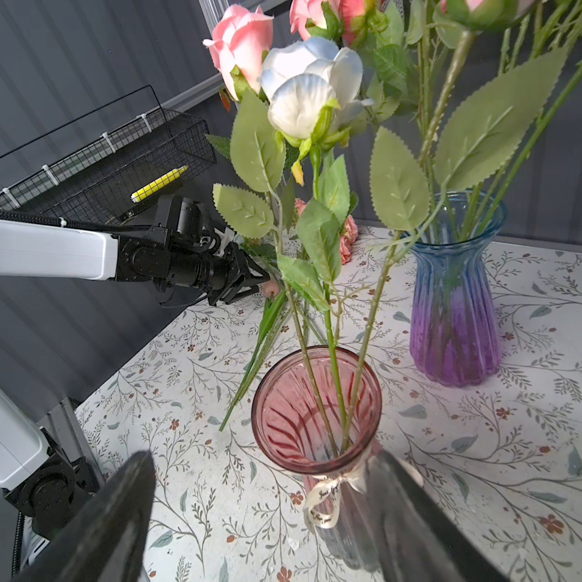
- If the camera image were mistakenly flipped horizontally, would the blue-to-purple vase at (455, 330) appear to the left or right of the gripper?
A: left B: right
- A
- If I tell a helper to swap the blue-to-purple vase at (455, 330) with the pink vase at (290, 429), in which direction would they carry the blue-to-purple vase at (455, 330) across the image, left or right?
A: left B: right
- A
